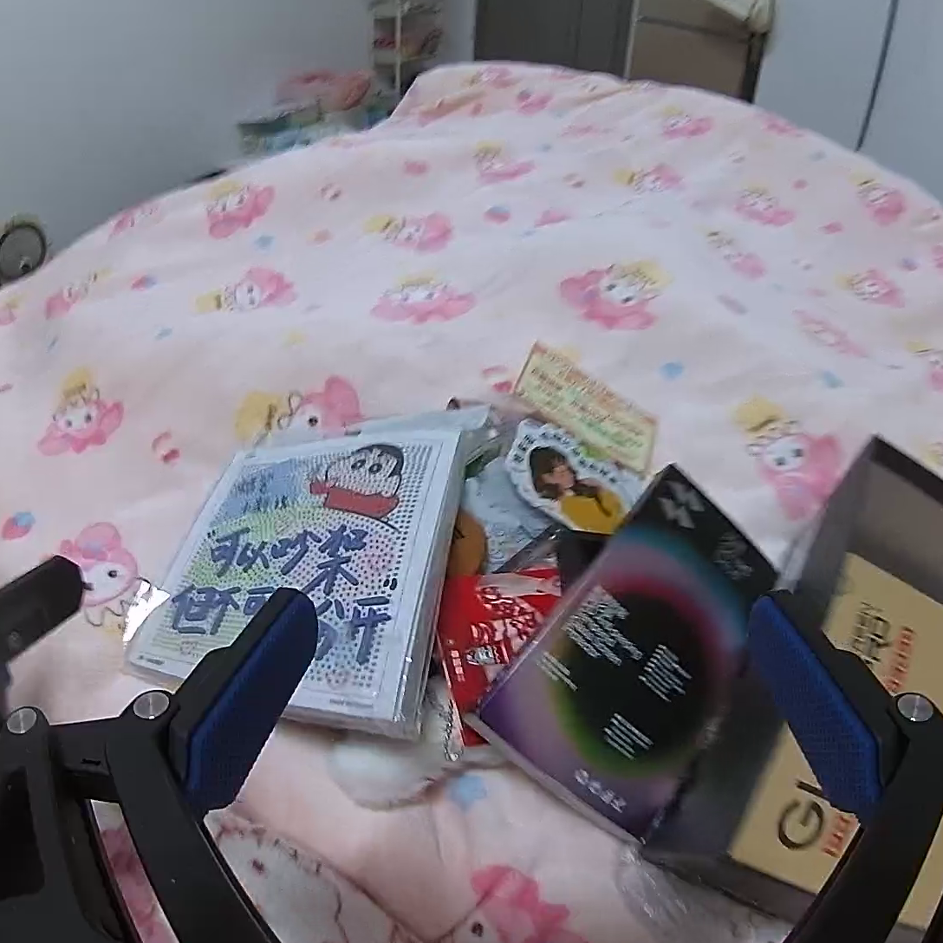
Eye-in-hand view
Q1. How far does the camera sit from the yellow card at (x=591, y=401)?
A1. 363 millimeters

Q2. Farther one, the flat cartoon-print pack or the photo card at (x=574, y=488)?
A2. the photo card

Q3. For this image, determine the depth of the red packet.
A3. 256 millimeters

Q4. how long is the yellow card at (x=591, y=401) actually, not in the image
A4. 106 millimeters

